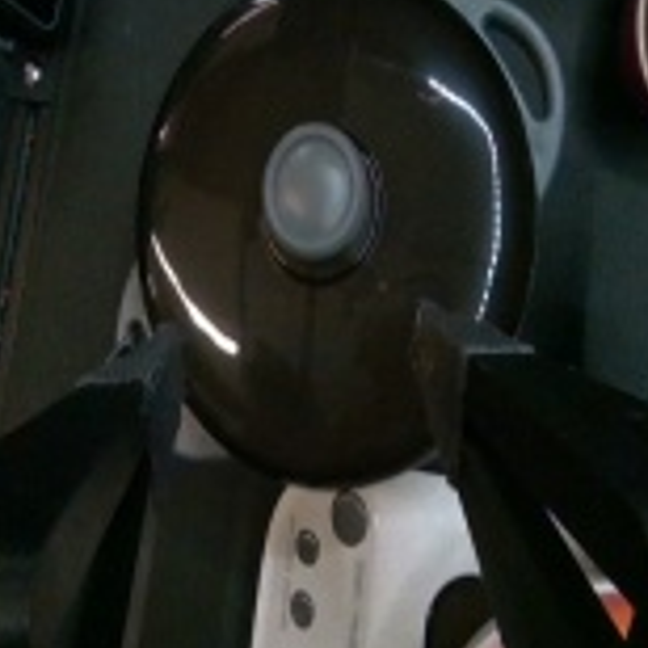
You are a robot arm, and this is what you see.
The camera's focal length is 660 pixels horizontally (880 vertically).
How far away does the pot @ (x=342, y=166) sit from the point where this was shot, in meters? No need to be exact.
0.17 m.

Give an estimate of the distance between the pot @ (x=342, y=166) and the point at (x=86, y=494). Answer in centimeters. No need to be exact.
10 cm.

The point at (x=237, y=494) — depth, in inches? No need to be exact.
10 in.

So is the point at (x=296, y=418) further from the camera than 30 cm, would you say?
Nope.

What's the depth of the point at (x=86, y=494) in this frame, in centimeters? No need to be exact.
9 cm.

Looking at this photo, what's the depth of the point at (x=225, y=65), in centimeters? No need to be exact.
20 cm.

